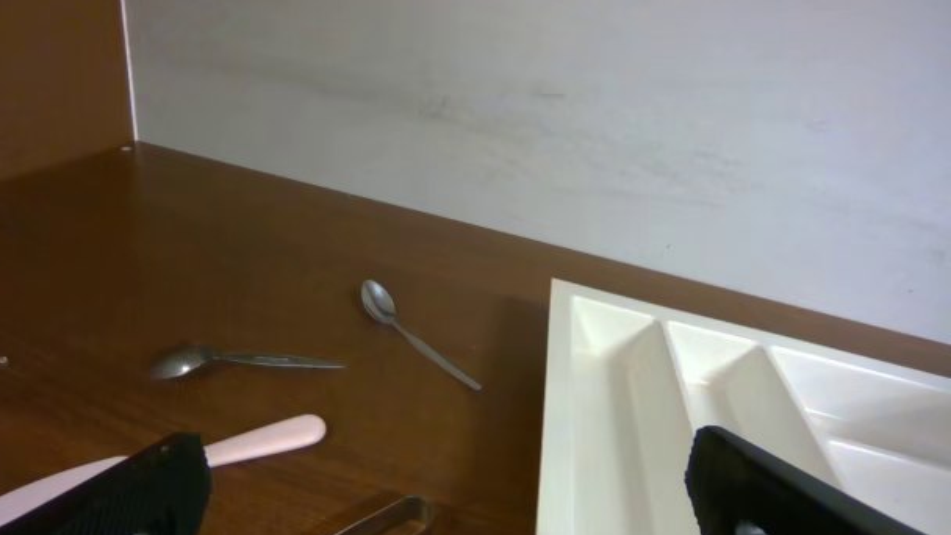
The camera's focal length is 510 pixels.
> To drag the slim silver utensil at 191,355 toward the middle of the image, which side of it do you hold, right or left?
Right
> Looking through the camera, which side of the steel spoon at 376,298 does the slim silver utensil at 191,355 sit on, right or left?
Left
